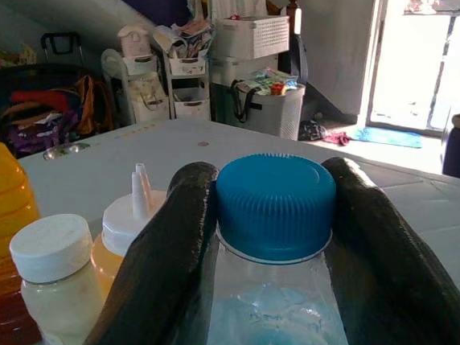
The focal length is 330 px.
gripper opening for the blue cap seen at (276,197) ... 28 mm
